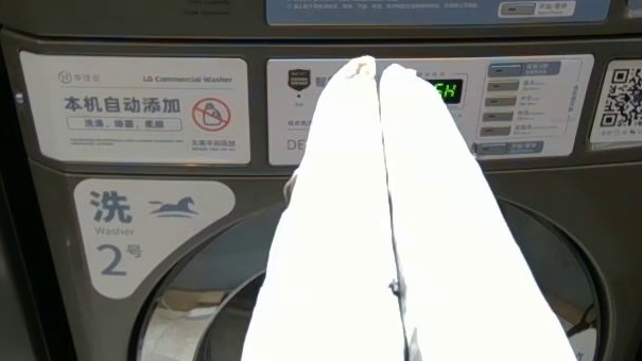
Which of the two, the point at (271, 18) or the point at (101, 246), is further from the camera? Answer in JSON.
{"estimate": "point at (101, 246)"}
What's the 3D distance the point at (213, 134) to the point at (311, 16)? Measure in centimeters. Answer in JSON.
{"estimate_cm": 13.8}
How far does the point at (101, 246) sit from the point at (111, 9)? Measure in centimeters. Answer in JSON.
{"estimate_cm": 24.9}
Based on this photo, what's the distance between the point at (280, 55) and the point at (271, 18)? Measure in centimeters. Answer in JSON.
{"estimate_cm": 3.4}
